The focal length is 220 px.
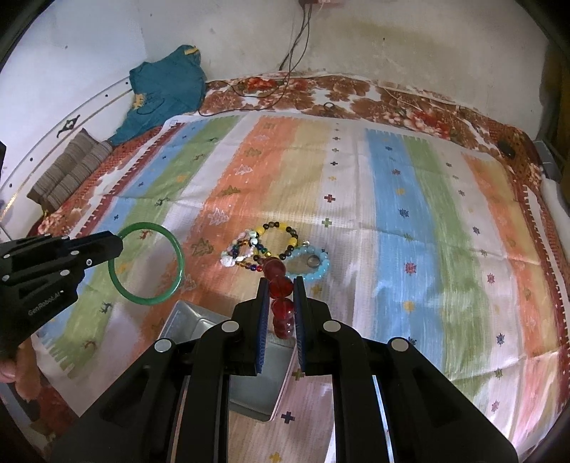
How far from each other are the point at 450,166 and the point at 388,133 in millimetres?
206

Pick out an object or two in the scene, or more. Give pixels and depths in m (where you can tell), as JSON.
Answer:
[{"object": "striped cloth", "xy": [410, 221], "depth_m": 0.347}, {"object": "red bead bracelet", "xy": [280, 285]}, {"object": "metal tin", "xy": [185, 317], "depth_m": 0.227}, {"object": "pale blue bead bracelet", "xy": [321, 267]}]

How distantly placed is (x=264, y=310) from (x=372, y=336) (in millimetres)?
211

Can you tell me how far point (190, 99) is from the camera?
71.8 cm

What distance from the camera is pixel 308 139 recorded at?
1.697 ft

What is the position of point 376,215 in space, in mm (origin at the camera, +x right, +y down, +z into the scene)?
(159, -31, 357)

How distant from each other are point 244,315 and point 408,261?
297mm

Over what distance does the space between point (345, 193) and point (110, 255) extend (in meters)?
0.37

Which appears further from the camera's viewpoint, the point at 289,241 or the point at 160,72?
the point at 160,72

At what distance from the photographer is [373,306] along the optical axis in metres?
0.26

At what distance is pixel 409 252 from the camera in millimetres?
309

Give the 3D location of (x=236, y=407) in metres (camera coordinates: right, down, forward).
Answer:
(-0.054, 0.194, 0.182)

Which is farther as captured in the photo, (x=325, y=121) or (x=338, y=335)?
(x=325, y=121)

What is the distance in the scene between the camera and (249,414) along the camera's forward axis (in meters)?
0.16

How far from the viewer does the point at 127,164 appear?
21.63 inches

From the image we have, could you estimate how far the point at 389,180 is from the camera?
0.41 m

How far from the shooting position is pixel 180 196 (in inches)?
16.32

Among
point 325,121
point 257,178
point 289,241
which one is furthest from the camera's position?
point 325,121
